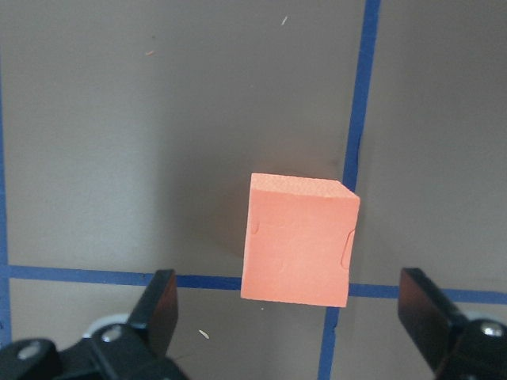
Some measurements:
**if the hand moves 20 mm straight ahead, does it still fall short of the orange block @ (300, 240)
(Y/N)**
Y

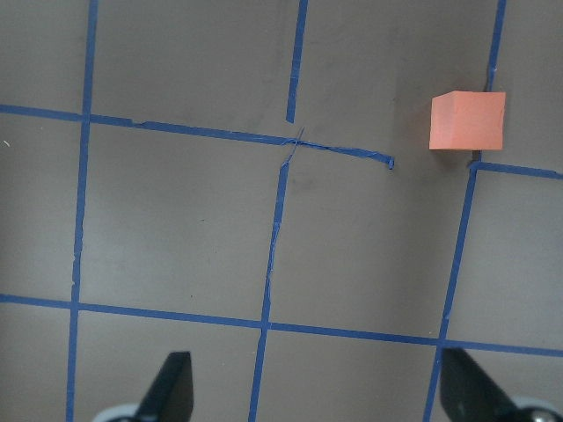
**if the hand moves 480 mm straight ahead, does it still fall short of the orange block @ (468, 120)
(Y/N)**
N

